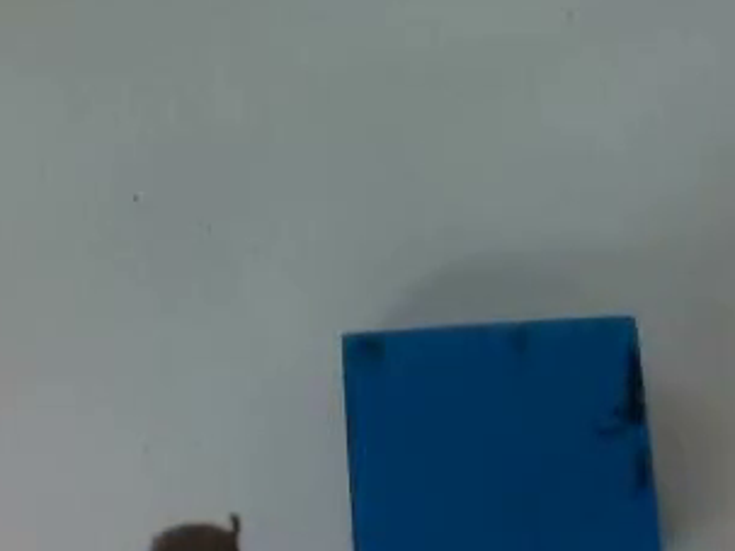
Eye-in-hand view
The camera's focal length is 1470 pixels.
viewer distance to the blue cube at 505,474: 233 millimetres
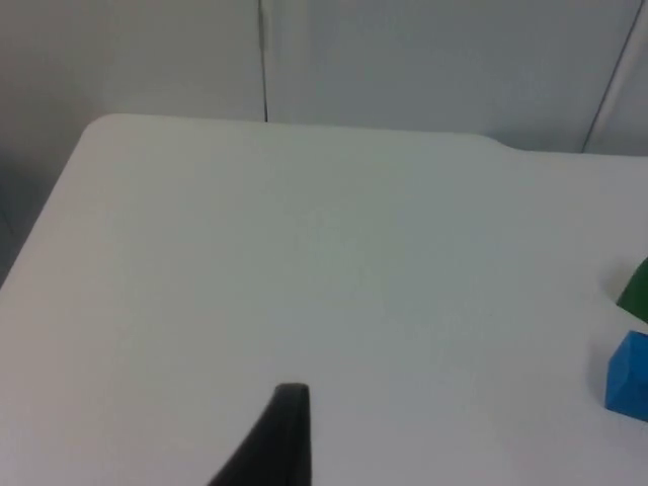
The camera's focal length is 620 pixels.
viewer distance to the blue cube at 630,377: 483 millimetres
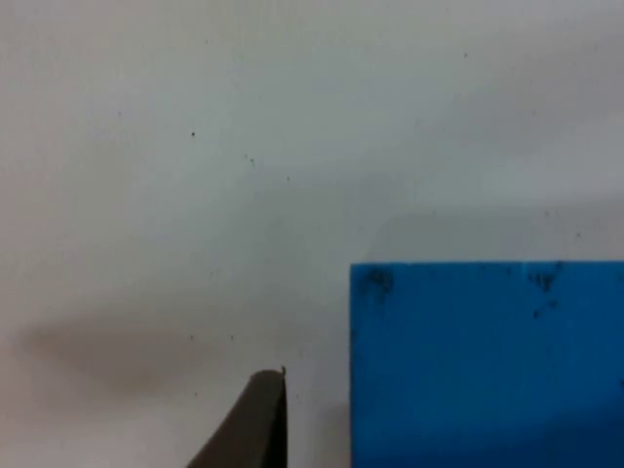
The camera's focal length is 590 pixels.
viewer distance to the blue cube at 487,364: 88 millimetres
